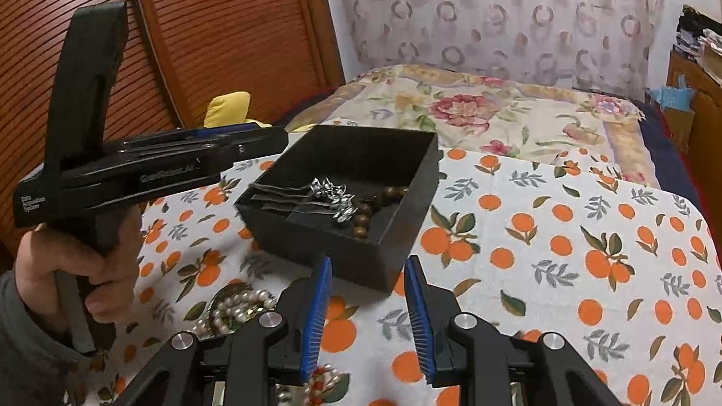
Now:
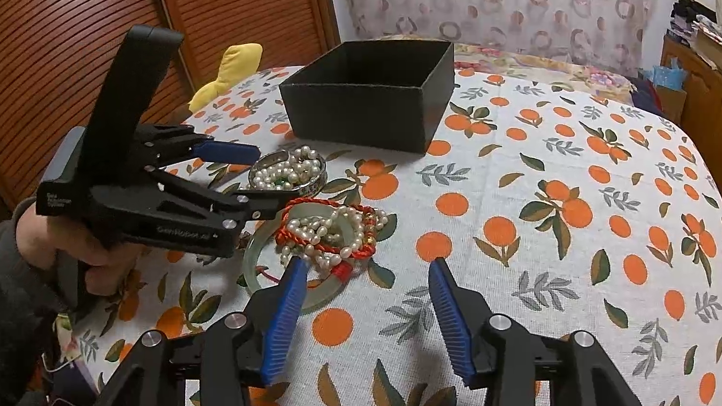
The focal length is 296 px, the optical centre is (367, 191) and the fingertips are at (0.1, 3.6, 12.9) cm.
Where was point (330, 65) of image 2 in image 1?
[299, 157]
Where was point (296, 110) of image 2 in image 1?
[257, 227]
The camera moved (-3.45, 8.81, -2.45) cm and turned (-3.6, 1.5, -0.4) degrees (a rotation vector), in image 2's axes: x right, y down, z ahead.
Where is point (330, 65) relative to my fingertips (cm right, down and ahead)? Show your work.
Match in image 1: (299, 157)
Lens distortion: too large to triangulate
Estimated depth ≈ 29.7 cm
Right of the camera ≈ -4.0 cm
Down from the camera ≈ -13.6 cm
Offset = (right, down, depth) - fingertips = (-4.0, -13.6, 29.7) - (0.1, 3.6, 12.9) = (-4.1, -17.2, 16.8) cm
Between the fingers? no
